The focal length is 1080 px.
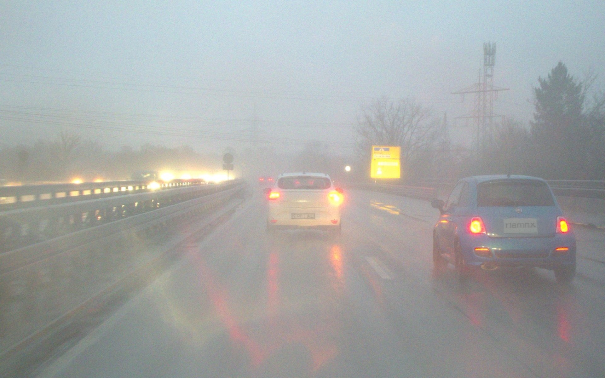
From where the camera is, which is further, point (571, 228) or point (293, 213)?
point (293, 213)

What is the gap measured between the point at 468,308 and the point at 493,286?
0.42 m

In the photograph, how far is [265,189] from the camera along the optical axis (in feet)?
76.9

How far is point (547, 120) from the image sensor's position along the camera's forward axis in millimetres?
13657

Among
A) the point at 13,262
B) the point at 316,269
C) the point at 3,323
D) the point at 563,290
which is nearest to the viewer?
the point at 3,323

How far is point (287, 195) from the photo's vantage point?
2346cm

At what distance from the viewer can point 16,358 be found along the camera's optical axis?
8.39m

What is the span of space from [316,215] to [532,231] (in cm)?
1008

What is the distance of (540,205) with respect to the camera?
13728 mm

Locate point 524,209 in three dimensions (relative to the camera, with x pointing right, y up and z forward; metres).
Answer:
(2.83, -0.31, 13.69)

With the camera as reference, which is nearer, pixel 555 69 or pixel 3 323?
pixel 3 323

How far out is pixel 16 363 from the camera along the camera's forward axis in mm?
8336

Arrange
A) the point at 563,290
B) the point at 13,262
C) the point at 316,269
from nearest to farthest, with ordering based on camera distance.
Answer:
the point at 13,262, the point at 563,290, the point at 316,269

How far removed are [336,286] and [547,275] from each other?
1018 centimetres

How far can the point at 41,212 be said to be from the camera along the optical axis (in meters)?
18.8

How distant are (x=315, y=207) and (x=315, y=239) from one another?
0.68 meters

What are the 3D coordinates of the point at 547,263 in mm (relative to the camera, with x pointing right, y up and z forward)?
(3126, -978, 13647)

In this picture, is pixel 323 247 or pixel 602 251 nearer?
pixel 602 251

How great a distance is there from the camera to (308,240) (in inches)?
923

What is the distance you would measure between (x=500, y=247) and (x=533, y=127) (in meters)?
1.57

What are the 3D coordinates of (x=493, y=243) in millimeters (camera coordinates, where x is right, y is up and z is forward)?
(2443, -733, 13678)

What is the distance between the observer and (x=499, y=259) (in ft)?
44.5

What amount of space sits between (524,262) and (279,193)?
34.2ft
